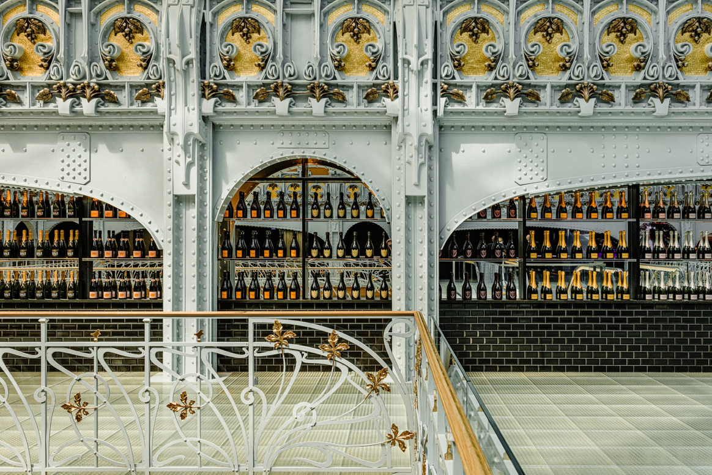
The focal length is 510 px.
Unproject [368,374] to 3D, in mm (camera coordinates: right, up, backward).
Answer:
(78, -851, -3193)

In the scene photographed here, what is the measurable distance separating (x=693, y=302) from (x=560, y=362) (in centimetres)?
159

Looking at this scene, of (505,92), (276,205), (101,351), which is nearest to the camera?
(101,351)

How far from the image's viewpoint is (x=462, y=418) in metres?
1.44

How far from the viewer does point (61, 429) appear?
4.08 meters

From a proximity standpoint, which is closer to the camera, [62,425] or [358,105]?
[62,425]

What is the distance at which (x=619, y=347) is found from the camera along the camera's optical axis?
5.70 m

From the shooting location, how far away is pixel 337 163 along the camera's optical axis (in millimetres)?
5406

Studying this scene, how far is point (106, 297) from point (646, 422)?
18.1 ft

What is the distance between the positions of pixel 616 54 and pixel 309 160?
345 cm

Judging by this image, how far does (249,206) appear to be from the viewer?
6320 mm

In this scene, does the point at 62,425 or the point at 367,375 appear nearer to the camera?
the point at 367,375

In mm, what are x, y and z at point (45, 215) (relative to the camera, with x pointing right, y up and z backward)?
(-3745, 269, -6191)

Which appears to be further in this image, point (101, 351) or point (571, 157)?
point (571, 157)

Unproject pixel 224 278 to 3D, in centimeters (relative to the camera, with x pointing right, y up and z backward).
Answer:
(-156, -49, -611)

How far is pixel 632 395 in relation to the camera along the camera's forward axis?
4879 mm

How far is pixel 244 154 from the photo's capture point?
5.45 m

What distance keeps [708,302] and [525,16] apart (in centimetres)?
371

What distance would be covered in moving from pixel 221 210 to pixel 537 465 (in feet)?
12.5

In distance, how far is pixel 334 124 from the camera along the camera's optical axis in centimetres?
534

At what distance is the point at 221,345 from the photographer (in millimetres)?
3291

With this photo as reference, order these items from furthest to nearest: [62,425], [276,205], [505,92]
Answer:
1. [276,205]
2. [505,92]
3. [62,425]

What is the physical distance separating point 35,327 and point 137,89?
300cm
